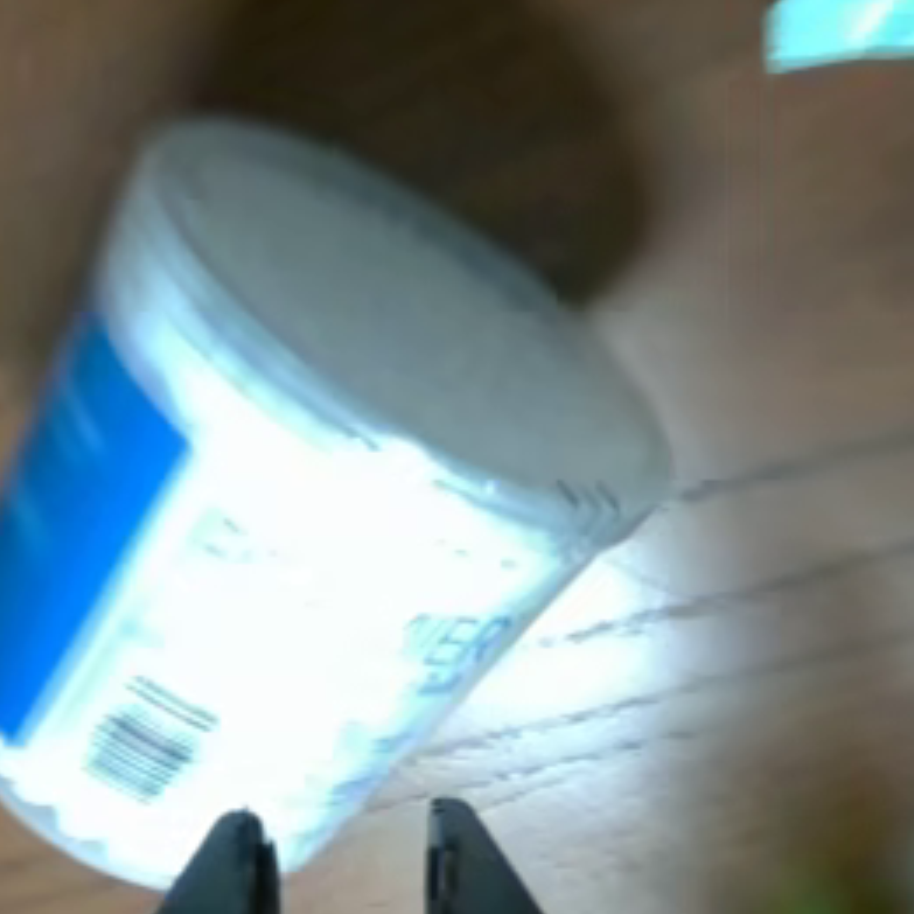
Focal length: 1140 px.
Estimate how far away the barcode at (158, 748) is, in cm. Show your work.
True span ≈ 1.2 cm
Edges: (109, 718), (186, 766)
Span in pixels = √((186 - 109)² + (766 - 718)²) = 91 px
Distance = focal length × true span / span in pixels = 1140 × 1.2 / 91 = 15.0 cm
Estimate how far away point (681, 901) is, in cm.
23.5
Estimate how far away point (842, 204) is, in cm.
17.1
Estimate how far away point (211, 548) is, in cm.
13.0
